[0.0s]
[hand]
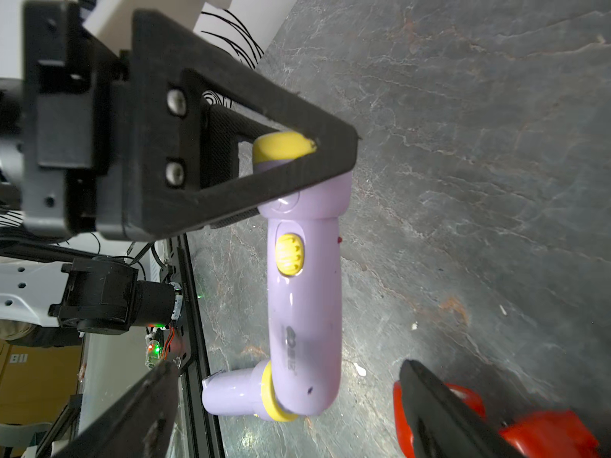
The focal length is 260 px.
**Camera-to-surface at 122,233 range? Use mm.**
approximately 76 millimetres

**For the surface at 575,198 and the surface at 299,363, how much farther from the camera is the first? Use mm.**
approximately 42 millimetres

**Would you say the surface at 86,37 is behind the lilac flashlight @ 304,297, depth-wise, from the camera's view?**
nope

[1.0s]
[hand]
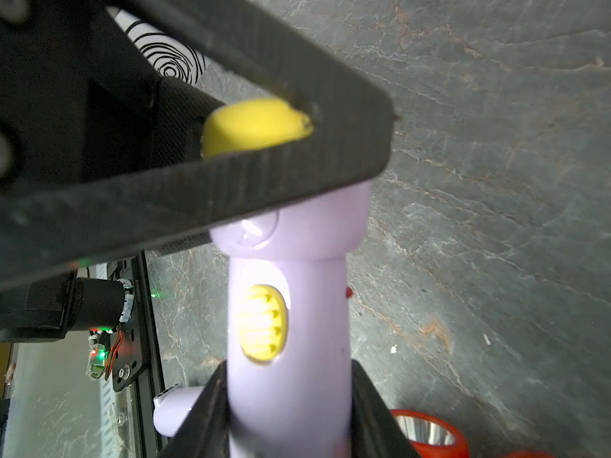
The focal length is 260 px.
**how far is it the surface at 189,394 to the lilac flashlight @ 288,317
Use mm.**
approximately 221 millimetres

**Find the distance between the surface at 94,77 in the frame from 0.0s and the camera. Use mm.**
approximately 73 millimetres

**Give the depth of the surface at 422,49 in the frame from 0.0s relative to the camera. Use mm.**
approximately 248 millimetres

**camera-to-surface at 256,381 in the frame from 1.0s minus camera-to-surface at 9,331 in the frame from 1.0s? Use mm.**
approximately -175 millimetres

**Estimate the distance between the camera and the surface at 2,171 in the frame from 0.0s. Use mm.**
approximately 93 millimetres

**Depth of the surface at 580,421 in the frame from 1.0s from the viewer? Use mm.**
approximately 130 millimetres

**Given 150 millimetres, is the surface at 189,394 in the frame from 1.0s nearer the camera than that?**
nope

